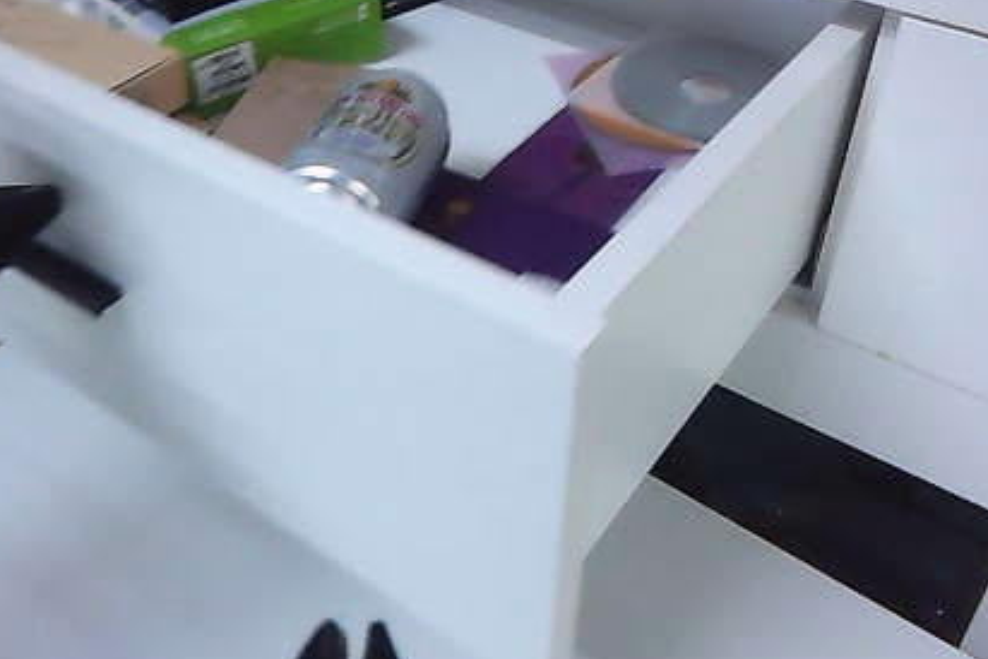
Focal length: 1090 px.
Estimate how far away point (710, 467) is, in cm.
70.7
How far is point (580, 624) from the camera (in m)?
0.584
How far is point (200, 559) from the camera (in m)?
0.616
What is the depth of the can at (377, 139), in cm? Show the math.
Real size ≈ 6.5 cm
Opposite edges: (326, 112), (436, 171)
Apparent size = √((436 − 326)² + (171 − 112)²) = 125 px
Depth = focal length × real size / apparent size = 1090 × 6.5 / 125 = 56.7 cm
